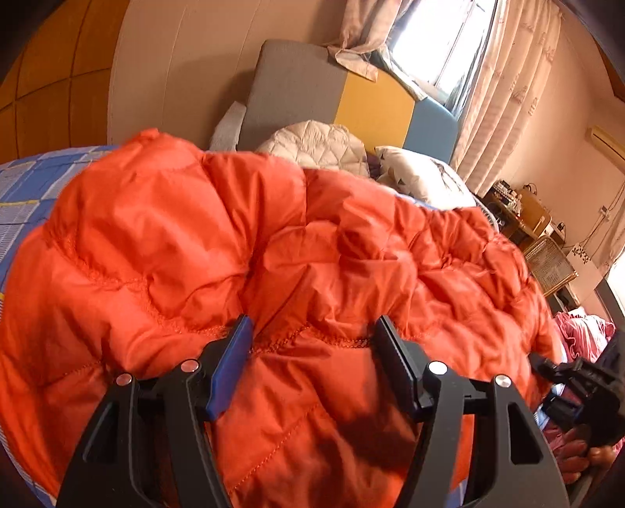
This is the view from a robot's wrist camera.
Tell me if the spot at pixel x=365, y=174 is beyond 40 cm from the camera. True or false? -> true
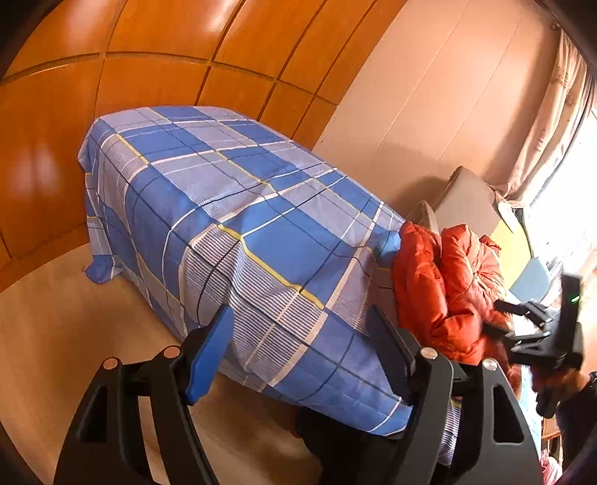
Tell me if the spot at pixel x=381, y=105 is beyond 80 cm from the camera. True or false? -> true
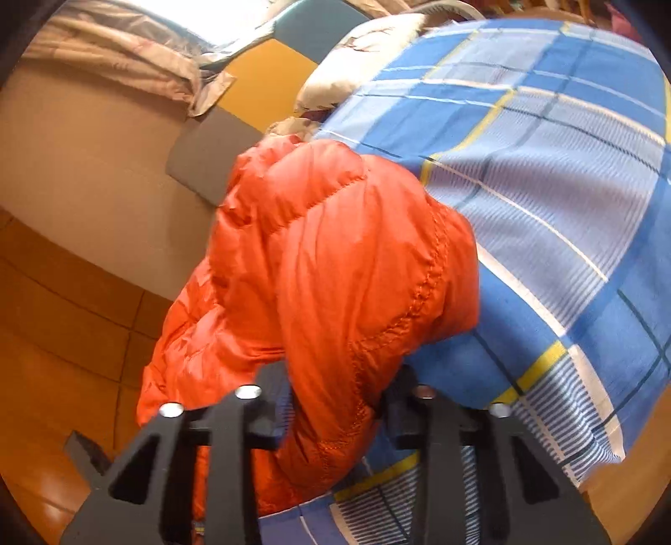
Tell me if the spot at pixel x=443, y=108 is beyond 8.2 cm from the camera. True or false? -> true
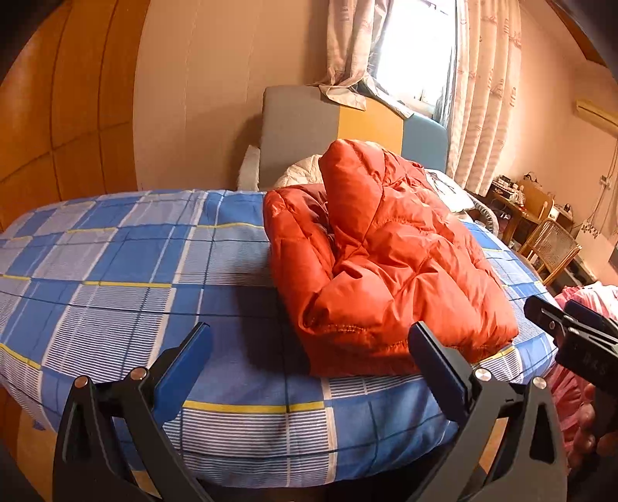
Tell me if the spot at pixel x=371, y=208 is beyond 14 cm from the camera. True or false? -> true
